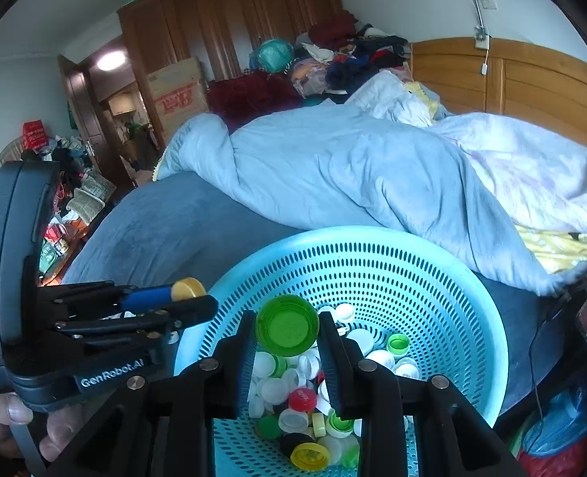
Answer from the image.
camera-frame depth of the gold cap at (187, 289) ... 16.3 cm
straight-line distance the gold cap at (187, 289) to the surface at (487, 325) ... 28.6 cm
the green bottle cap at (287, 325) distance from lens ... 11.1 cm
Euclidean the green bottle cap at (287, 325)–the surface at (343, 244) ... 25.9 cm
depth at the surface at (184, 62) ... 134.7 cm
